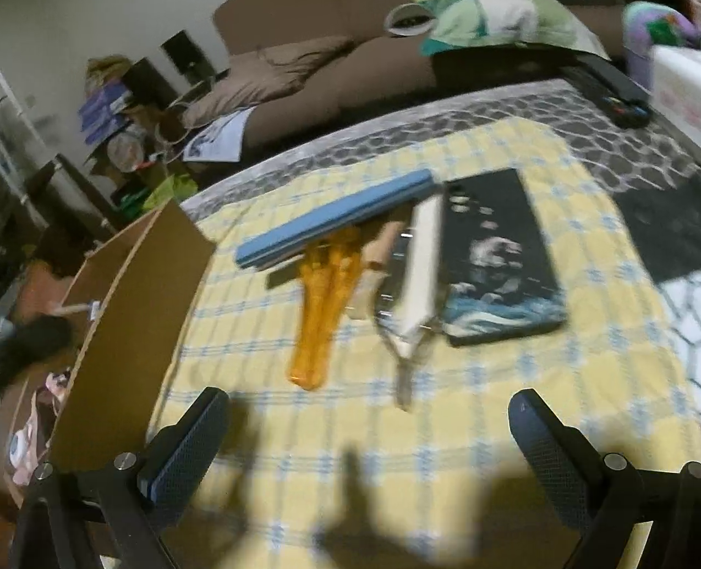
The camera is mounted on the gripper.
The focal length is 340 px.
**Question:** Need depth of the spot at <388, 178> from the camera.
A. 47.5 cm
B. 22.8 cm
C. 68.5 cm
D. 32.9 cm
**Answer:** D

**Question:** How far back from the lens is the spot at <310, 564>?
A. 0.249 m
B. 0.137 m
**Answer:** B

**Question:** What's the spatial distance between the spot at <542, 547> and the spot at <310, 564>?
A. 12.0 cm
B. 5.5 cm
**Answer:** A

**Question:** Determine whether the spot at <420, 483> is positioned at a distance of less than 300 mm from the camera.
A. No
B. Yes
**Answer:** B

